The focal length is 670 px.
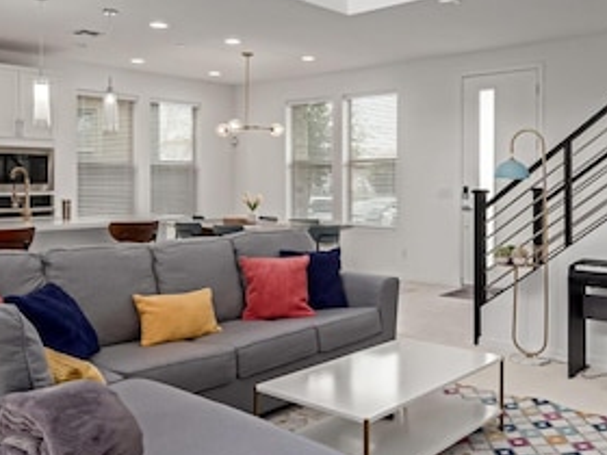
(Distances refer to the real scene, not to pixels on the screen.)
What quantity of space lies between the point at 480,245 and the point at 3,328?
349 cm

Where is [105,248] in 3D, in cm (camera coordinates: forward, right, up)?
(365, -104, -10)

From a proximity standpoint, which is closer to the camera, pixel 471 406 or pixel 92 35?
pixel 471 406

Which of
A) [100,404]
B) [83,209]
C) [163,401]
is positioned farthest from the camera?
[83,209]

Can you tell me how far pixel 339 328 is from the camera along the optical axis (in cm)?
387

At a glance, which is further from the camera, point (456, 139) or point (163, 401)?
point (456, 139)

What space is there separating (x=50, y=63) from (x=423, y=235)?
15.7 feet

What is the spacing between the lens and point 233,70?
28.2ft

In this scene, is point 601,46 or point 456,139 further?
point 456,139

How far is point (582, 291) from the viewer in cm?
417

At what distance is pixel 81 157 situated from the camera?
8431mm

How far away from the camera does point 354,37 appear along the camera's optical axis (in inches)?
259

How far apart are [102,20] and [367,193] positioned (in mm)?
3876

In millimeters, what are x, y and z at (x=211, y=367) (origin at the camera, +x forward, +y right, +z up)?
(3221, -422, -644)

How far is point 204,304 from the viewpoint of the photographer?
3.63 metres

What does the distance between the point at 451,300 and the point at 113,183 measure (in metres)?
4.53

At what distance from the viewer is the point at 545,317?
458 cm

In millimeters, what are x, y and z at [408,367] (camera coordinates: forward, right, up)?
(3168, 496, -646)

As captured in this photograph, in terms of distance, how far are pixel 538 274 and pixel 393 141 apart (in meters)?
3.82

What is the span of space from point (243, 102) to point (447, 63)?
349cm

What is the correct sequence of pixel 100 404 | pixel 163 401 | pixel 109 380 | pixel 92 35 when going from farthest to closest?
pixel 92 35, pixel 109 380, pixel 163 401, pixel 100 404

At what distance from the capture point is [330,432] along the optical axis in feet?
9.80

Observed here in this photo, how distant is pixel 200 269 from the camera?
12.9 feet
